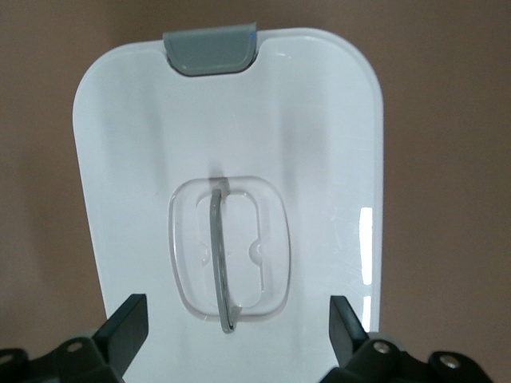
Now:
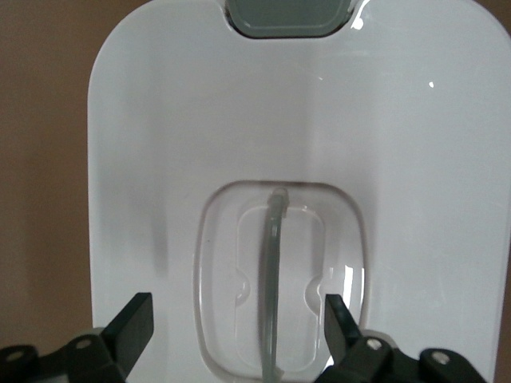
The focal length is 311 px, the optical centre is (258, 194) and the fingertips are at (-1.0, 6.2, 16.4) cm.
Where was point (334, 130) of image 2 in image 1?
[256, 139]
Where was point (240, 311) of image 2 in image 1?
[206, 270]
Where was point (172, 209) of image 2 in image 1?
[148, 203]
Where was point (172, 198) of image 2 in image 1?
[147, 195]
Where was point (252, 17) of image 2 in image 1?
[187, 61]
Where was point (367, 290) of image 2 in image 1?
[290, 247]
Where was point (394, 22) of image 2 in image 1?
[286, 59]
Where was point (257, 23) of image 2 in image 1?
[191, 65]
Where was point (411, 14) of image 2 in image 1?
[298, 54]
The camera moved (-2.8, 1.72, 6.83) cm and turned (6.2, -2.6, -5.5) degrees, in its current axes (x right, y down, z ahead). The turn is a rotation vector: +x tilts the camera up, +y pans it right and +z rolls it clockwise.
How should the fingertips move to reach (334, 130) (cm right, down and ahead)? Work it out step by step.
In image 1: (256, 139)
Lens distortion: small
Without the rotation = (256, 139) rotated by (-6.2, 2.6, 5.5) degrees = (274, 174)
Shift in x = 274 - 334 = -60 px
Pixels from centre = 274 - 258 = 16 px
Depth = (focal length · move right - pixels from centre · move ahead) / shift = (311 · (-2.8) - 16 · 6.83) / (-60) = (-870.8 - 109.28) / (-60) = -980.08 / (-60) = 16.3 cm
Right of the camera = (x - centre x) · depth / focal length = (334 - 258) · 16.3 / 311 = 4.0 cm
Down from the camera = (y - centre y) · depth / focal length = (130 - 194) · 16.3 / 311 = -3.4 cm
Offset = (right, down, depth) - fingertips = (4.0, -3.4, 16.3) - (-1.0, 6.2, 16.4) = (5.0, -9.6, -0.1) cm
Would the fingertips close on that exact spot? no
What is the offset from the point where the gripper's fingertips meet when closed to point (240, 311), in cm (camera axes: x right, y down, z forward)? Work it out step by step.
In image 1: (206, 270)
Lens distortion: small
Without the rotation = (206, 270) rotated by (-6.2, 2.6, 5.5) degrees = (210, 301)
Shift in x = 210 - 240 = -30 px
Pixels from centre = 210 - 258 = -48 px
Depth = (focal length · move right - pixels from centre · move ahead) / shift = (311 · (-2.8) - (-48) · 6.83) / (-30) = (-870.8 - (-327.84)) / (-30) = -542.96 / (-30) = 18.1 cm
Right of the camera = (x - centre x) · depth / focal length = (240 - 258) · 18.1 / 311 = -1.0 cm
Down from the camera = (y - centre y) · depth / focal length = (311 - 194) · 18.1 / 311 = 6.8 cm
Offset = (right, down, depth) - fingertips = (-1.0, 6.8, 18.1) - (-1.0, 6.2, 16.4) = (0.0, 0.6, 1.7) cm
Would the fingertips close on that exact spot? no
